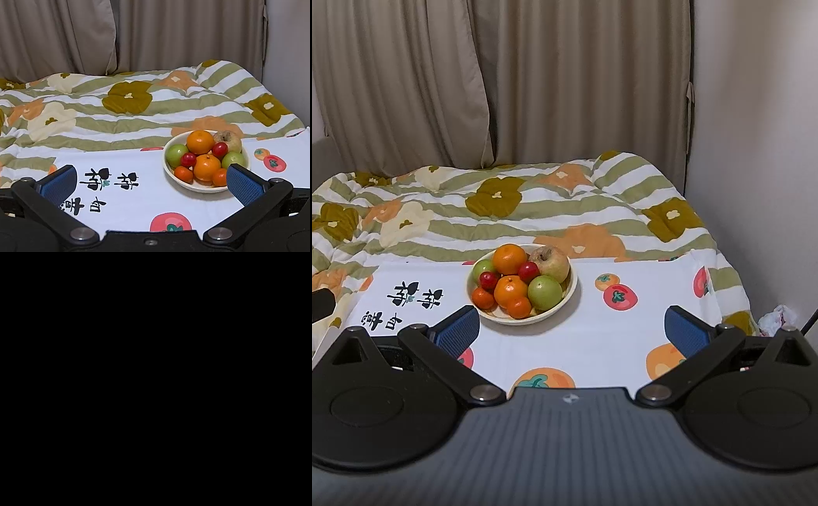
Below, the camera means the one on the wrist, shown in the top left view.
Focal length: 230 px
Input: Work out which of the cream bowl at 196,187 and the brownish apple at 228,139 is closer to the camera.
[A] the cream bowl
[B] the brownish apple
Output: [A]
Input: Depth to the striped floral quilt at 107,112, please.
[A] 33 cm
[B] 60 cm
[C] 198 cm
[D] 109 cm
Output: [D]
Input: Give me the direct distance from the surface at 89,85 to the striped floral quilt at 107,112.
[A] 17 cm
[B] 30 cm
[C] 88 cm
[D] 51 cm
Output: [B]
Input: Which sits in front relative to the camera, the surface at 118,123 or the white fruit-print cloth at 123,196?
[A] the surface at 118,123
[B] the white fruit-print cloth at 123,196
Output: [B]
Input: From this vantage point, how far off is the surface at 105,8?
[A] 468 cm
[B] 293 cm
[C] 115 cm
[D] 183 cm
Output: [C]
